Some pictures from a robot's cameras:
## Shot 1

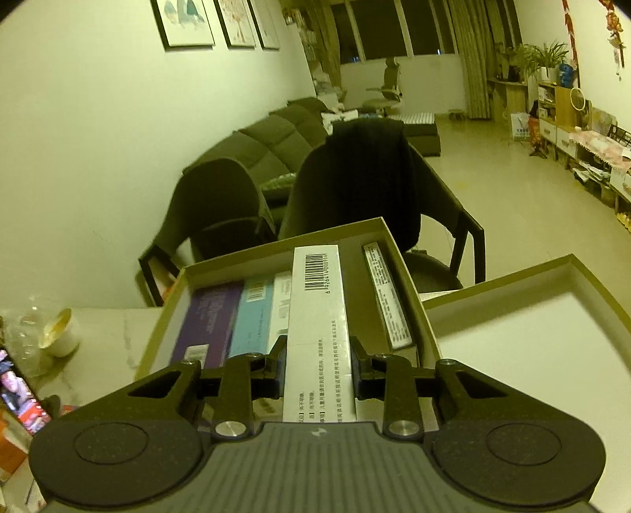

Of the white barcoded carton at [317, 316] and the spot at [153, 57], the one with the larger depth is the spot at [153, 57].
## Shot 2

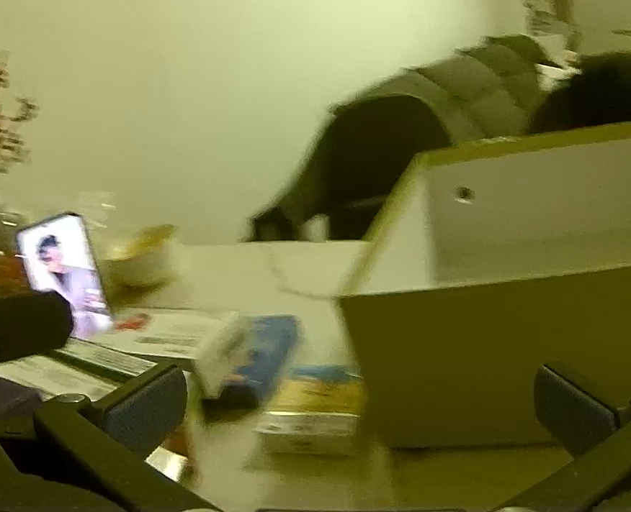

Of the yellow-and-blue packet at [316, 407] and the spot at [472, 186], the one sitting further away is the spot at [472, 186].
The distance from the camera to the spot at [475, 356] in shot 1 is 270 millimetres.
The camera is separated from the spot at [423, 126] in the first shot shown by 2485 millimetres.
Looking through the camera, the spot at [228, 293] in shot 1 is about 323 millimetres away.
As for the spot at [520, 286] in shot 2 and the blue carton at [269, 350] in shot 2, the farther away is the blue carton at [269, 350] in shot 2.
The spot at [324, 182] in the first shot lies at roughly 789 millimetres from the camera.
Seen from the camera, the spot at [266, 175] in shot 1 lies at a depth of 1491 millimetres.
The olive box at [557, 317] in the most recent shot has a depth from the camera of 249 millimetres.
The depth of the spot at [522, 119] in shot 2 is 2132 millimetres.
